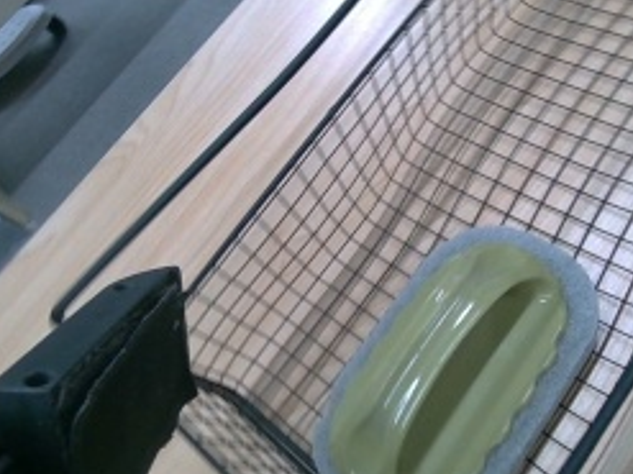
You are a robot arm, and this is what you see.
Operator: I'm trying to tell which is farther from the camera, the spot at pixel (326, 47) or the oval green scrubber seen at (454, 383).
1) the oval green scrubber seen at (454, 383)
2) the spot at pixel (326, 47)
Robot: 2) the spot at pixel (326, 47)
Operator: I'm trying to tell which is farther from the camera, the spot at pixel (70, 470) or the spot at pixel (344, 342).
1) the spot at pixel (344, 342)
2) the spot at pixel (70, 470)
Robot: 1) the spot at pixel (344, 342)
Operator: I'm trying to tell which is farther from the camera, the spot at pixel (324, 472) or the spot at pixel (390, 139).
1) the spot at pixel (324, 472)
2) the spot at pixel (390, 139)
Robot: 2) the spot at pixel (390, 139)
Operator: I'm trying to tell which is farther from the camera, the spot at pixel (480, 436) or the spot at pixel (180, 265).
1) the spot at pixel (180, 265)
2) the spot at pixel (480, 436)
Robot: 1) the spot at pixel (180, 265)
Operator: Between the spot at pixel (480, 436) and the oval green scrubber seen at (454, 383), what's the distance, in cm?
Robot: 2.3 cm.
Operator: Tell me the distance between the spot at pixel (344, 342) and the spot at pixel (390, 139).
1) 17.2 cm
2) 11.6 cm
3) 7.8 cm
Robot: 2) 11.6 cm
